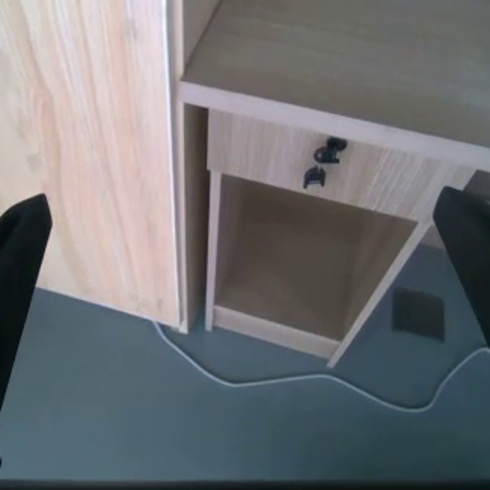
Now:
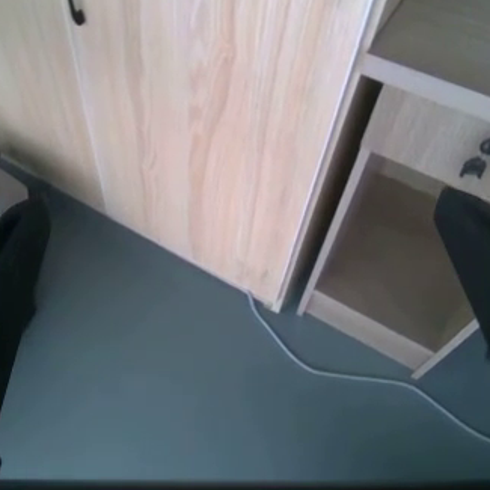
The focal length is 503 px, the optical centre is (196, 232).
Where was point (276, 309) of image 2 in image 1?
[184, 330]
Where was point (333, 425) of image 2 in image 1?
[260, 436]
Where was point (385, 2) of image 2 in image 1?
[181, 28]
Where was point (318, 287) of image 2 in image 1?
[218, 302]
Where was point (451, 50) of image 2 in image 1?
[267, 62]
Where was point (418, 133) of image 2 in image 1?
[256, 150]
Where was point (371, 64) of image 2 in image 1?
[189, 91]
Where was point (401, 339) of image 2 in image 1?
[307, 336]
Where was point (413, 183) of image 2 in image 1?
hidden
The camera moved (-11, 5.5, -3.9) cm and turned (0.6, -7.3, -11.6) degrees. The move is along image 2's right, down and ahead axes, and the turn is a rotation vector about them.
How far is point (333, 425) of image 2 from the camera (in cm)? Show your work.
Same point in image 1: (260, 436)
Lens distortion: small
With the camera's turn undone = (260, 436) rotated by (-0.6, 7.3, 11.6) degrees = (282, 462)
Parallax in x = 282 − 333 = -51 px
Pixels from centre = 282 − 196 = 86 px
Depth = (focal length × move right − pixels from centre × move ahead) / parallax = (503 × (-11) − 86 × (-3.9)) / (-51) = (-5533 − (-335.4)) / (-51) = -5197.6 / (-51) = 101.9 cm
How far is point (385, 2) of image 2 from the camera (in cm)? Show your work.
Same point in image 1: (181, 28)
Lens distortion: small
With the camera's turn undone = (181, 28) rotated by (-0.6, 7.3, 11.6) degrees = (286, 40)
Parallax in x = 286 − 385 = -99 px
Pixels from centre = 286 − 196 = 90 px
Depth = (focal length × move right − pixels from centre × move ahead) / parallax = (503 × (-11) − 90 × (-3.9)) / (-99) = (-5533 − (-351)) / (-99) = -5182 / (-99) = 52.3 cm
